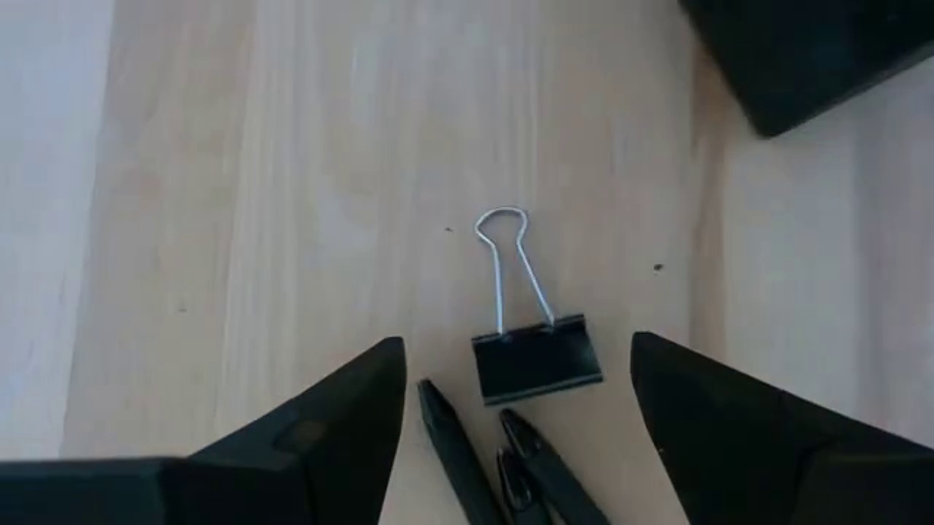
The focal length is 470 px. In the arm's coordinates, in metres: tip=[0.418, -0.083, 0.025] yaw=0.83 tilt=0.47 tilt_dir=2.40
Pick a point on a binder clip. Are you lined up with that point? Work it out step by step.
Binder clip: at (534, 353)
Spot straight below the gripper: (506, 343)
Offset right in the picture ~ 0.008 m
Offset up in the picture ~ -0.003 m
Picture right, in the arm's axes = (cos(yaw), sin(yaw)) = (cos(0.83), sin(0.83)) = (0.675, 0.738)
Picture up, in the arm's axes = (-sin(yaw), cos(yaw)) = (-0.738, 0.675)
Move = offset right * picture right + offset up * picture up = 0.008 * (0.675, 0.738) + (-0.003) * (-0.738, 0.675) = (0.008, 0.004) m
Goal = tip + move = (0.418, -0.083) + (0.008, 0.004) = (0.426, -0.079) m
Length of the move = sqrt(0.008**2 + 0.004**2) = 0.009 m
Lined up (within 0.02 m)? 0.009 < 0.02, so yes
